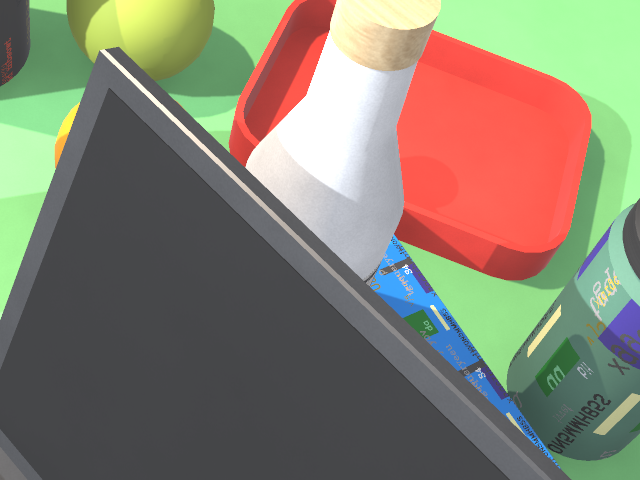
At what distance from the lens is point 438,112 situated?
603 millimetres

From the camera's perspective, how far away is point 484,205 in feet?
1.866

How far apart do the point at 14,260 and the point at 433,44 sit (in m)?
0.276

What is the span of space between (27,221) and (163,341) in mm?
190

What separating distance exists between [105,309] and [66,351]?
32 millimetres

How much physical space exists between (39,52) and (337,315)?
0.342 metres

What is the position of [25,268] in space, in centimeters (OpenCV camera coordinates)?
(-10.9, 1.1, 37.9)

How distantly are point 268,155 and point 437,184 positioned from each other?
22.9 cm

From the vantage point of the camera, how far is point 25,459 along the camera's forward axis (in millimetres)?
415

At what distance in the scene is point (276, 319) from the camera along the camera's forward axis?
12.17 inches

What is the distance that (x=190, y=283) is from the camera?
0.327 meters

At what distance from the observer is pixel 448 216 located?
559 mm

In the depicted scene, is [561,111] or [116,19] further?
[561,111]

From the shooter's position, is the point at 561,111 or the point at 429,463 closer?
the point at 429,463

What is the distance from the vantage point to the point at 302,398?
312 mm

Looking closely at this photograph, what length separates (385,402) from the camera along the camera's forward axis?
293mm

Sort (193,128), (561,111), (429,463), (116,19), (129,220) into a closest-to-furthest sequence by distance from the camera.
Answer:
1. (429,463)
2. (193,128)
3. (129,220)
4. (116,19)
5. (561,111)

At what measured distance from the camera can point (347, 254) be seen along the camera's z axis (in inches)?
14.19

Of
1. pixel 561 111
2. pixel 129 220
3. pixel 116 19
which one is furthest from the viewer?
pixel 561 111

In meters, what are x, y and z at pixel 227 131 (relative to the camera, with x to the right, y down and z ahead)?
(-0.051, -0.060, 0.565)

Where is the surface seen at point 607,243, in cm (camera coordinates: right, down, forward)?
(11.5, 0.1, 41.2)

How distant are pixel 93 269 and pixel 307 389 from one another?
0.307 feet
